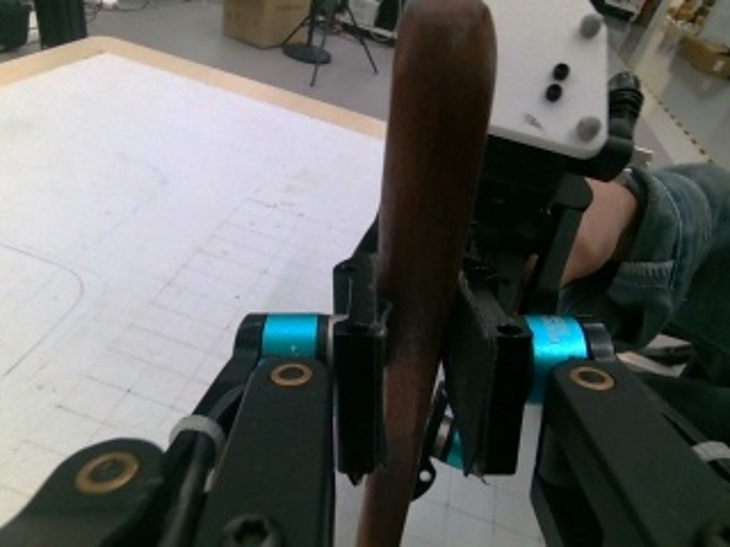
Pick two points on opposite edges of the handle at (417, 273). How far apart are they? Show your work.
True span: about 1.4 cm
Opposite edges: (376, 269), (458, 277)
Span in pixels = sqrt((458 - 376)^2 + (277 - 269)^2) = 82 px
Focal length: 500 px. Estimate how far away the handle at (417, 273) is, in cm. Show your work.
Depth = focal length * true span / span in pixels = 500 * 1.4 / 82 = 8.5 cm
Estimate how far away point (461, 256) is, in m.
0.09
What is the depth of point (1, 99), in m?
0.43
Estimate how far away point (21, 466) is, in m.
0.21
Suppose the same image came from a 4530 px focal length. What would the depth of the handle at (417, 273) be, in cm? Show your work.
Depth = focal length * true span / span in pixels = 4530 * 1.4 / 82 = 77.3 cm
